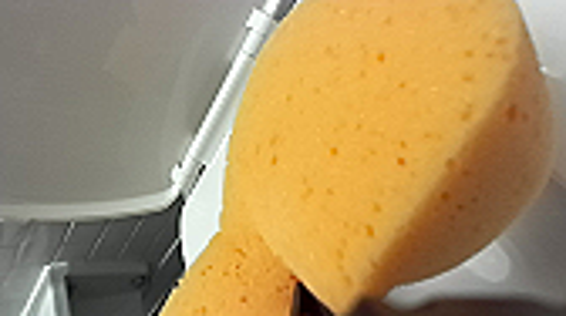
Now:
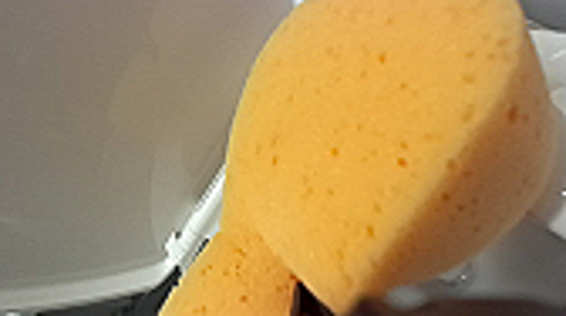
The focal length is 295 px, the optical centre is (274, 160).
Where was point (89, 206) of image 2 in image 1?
[108, 135]
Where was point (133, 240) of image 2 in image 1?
[144, 168]
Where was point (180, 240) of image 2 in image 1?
[182, 169]
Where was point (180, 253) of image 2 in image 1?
[182, 179]
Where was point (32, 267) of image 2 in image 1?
[66, 185]
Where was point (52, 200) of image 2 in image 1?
[79, 126]
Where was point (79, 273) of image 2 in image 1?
[102, 194]
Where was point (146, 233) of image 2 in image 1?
[154, 162]
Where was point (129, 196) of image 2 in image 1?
[139, 128]
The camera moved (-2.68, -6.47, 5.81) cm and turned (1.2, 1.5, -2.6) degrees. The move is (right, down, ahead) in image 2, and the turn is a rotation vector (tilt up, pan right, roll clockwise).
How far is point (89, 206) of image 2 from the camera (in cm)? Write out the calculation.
Match in image 1: (108, 135)
Lens distortion: small
Without the rotation = (108, 135) rotated by (-1.2, -1.5, 2.6) degrees = (99, 133)
Parallax in y = 133 - 206 = -73 px
Pixels from centre = 133 - 160 = -27 px
Depth = (focal length * move down - pixels from centre * move ahead) / parallax = (295 * (-6.47) - (-27) * 5.81) / (-73) = (-1908.65 - (-156.87)) / (-73) = -1751.78 / (-73) = 24.0 cm
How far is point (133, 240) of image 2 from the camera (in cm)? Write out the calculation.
Match in image 1: (144, 168)
Lens distortion: small
Without the rotation = (144, 168) rotated by (-1.2, -1.5, 2.6) degrees = (134, 168)
Parallax in y = 168 - 240 = -72 px
Pixels from centre = 168 - 160 = 8 px
Depth = (focal length * move down - pixels from centre * move ahead) / parallax = (295 * (-6.47) - 8 * 5.81) / (-72) = (-1908.65 - 46.48) / (-72) = -1955.13 / (-72) = 27.2 cm
